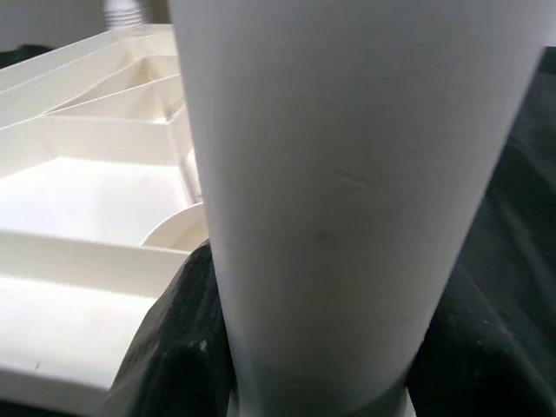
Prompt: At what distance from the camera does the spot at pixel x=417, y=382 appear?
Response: 6.1 centimetres

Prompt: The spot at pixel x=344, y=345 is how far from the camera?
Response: 5.3 centimetres

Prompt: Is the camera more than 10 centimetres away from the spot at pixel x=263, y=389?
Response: no

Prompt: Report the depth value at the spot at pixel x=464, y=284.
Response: 6.1 centimetres

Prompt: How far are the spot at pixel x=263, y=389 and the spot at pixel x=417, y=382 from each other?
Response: 2.7 centimetres

